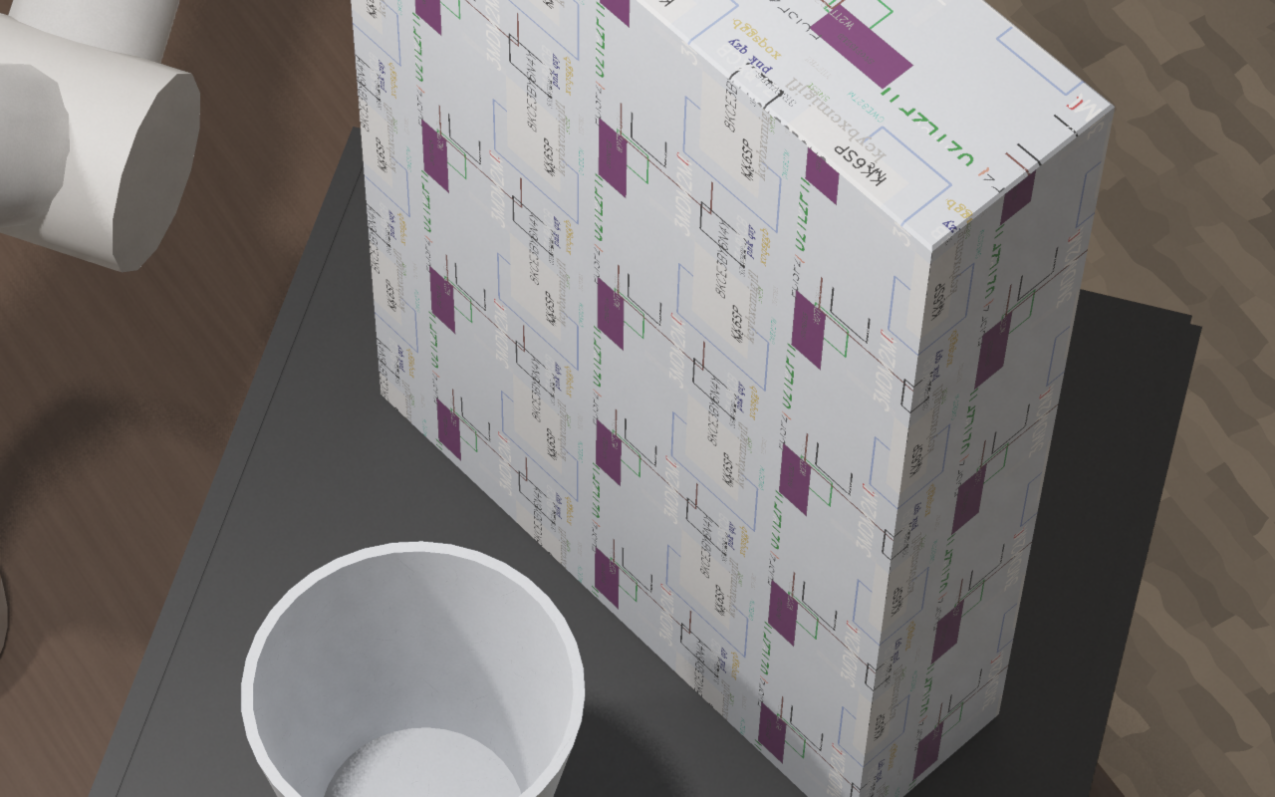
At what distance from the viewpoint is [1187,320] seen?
120.0cm

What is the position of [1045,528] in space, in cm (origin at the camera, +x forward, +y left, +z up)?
(116.0, -11.9, -3.8)

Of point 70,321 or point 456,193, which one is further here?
point 70,321

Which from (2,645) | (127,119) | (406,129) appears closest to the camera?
(406,129)

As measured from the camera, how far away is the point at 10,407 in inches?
60.22

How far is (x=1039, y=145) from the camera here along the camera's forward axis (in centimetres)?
87.7

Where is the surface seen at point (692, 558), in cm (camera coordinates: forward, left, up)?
(107.1, -1.5, -4.3)

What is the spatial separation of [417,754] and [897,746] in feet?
0.449

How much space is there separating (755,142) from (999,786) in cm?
28.5

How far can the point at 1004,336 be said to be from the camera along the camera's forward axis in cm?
92.9

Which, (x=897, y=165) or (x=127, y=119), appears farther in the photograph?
(x=127, y=119)

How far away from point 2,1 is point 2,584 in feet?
0.931

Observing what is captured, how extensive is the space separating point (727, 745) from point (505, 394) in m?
0.118

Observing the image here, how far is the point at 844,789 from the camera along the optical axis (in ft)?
3.566

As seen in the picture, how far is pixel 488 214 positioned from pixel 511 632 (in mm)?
116

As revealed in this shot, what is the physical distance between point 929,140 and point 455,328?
0.256 metres

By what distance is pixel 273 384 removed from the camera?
46.56 inches

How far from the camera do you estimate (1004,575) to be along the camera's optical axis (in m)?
1.047

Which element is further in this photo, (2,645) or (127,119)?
(2,645)

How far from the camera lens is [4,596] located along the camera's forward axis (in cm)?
146.9

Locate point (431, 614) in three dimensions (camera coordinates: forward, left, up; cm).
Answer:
(108.0, 5.6, -5.9)

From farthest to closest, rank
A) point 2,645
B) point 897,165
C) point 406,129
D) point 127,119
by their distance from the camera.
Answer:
point 2,645 → point 127,119 → point 406,129 → point 897,165

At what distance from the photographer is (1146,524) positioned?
1.160m
